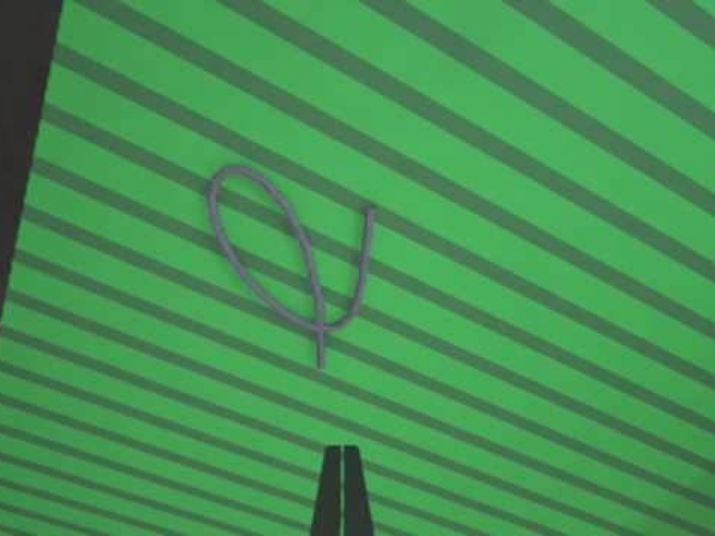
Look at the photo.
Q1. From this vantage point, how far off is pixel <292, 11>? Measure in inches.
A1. 9.6 inches.

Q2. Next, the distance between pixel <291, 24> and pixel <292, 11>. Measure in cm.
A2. 0.7 centimeters.

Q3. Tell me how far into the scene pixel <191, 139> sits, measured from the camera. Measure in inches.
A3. 10.7 inches.

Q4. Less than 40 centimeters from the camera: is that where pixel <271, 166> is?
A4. Yes.

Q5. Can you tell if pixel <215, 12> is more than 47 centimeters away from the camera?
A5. No.

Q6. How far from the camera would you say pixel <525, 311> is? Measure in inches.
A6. 13.4 inches.

